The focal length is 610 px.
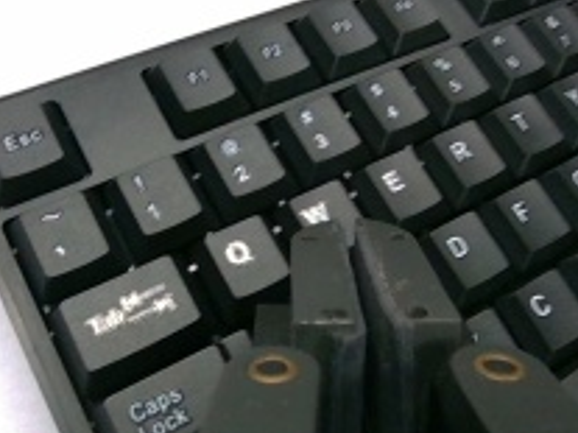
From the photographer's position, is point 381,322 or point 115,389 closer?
point 381,322

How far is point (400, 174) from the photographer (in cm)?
13.1

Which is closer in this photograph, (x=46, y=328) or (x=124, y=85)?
(x=46, y=328)

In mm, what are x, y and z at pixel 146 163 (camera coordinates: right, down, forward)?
(-29, -11, 125)

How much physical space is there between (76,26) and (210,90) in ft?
0.179

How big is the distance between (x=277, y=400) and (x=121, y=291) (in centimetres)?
5.7

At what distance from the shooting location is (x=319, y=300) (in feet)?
0.258

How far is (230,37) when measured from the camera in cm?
14.1

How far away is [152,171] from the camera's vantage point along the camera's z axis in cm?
12.1

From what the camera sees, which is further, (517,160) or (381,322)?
(517,160)

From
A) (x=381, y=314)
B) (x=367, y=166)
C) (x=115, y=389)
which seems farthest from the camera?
(x=367, y=166)

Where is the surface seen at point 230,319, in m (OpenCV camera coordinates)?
(-0.011, 0.020, 0.115)

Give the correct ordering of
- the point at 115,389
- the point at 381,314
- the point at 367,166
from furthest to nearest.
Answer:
the point at 367,166
the point at 115,389
the point at 381,314

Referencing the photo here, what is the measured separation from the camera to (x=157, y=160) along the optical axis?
0.123m

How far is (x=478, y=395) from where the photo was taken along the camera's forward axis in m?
0.062

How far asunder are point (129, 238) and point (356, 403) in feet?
0.202

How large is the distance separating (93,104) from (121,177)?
0.068 ft

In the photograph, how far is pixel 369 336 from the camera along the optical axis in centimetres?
8.2

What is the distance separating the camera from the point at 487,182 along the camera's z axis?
0.441 ft

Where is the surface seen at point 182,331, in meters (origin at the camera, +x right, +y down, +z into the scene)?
(-0.019, 0.021, 0.110)

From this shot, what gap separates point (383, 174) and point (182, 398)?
2.41 inches

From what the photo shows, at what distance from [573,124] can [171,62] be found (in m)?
0.096

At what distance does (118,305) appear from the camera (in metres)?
0.109
